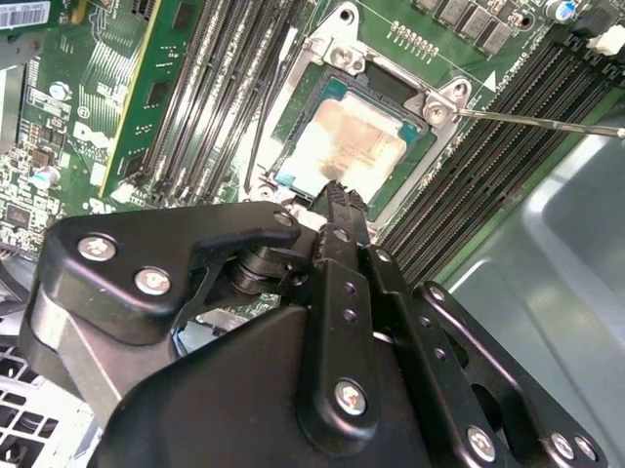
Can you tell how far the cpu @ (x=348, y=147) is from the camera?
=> Around 0.168 m
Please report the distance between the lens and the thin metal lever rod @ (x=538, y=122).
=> Around 0.121 m
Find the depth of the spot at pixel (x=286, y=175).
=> Around 0.179 m
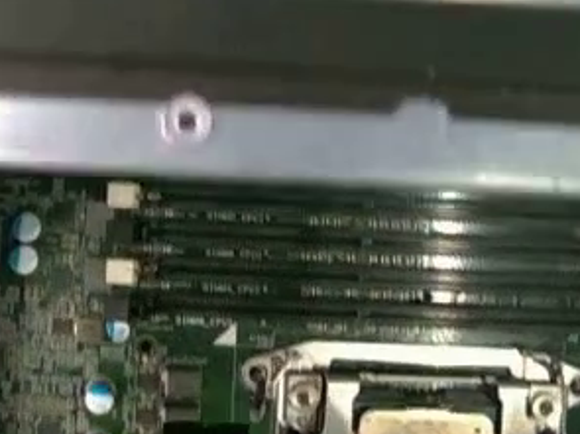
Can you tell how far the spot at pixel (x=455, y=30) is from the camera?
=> Around 0.078 m
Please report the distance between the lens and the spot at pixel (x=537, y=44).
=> Around 0.080 m
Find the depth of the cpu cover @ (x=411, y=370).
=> Around 0.236 m
